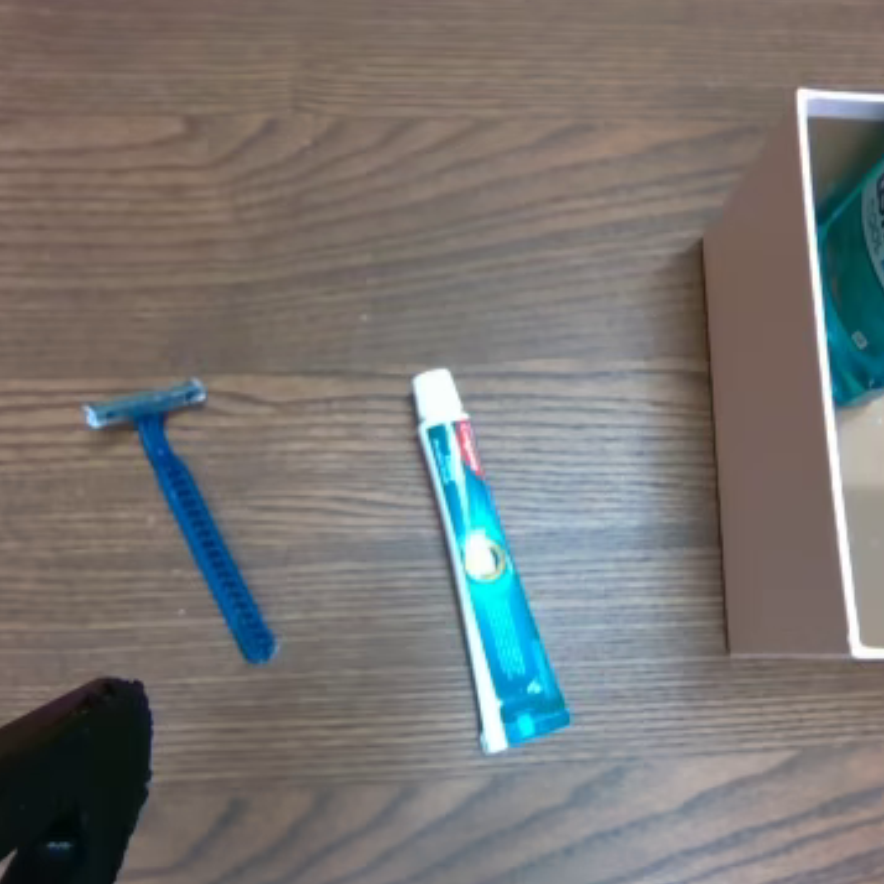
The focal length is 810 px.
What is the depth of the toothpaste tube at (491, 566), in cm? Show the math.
True span ~ 13.5 cm
Endpoints: (455, 386), (526, 738)
Apparent span = sqrt((526 - 455)**2 + (738 - 386)**2) = 359 px
Distance from the camera = focal length * true span / apparent span = 810 * 13.5 / 359 = 30.5 cm
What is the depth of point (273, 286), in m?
0.336
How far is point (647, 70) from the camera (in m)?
0.385
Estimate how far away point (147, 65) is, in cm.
35.7
